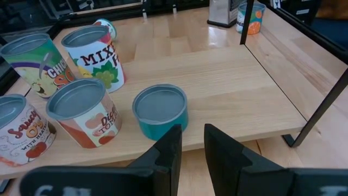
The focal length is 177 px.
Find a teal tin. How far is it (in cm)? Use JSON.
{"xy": [160, 109], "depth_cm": 20.6}
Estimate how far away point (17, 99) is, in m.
0.204
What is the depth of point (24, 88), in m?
0.394
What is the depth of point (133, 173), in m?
0.035
